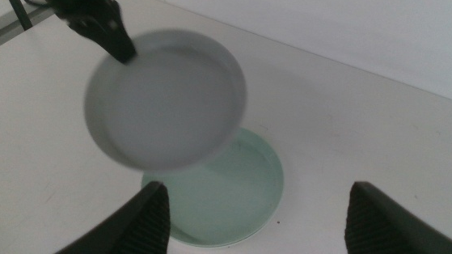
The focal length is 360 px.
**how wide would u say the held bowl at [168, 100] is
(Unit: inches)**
7.4 in

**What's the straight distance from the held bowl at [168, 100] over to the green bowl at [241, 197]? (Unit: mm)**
157 mm

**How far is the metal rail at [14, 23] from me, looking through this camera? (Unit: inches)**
31.9 in

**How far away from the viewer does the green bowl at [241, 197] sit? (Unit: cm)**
47.5 cm

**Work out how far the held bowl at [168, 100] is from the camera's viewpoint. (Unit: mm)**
442 mm

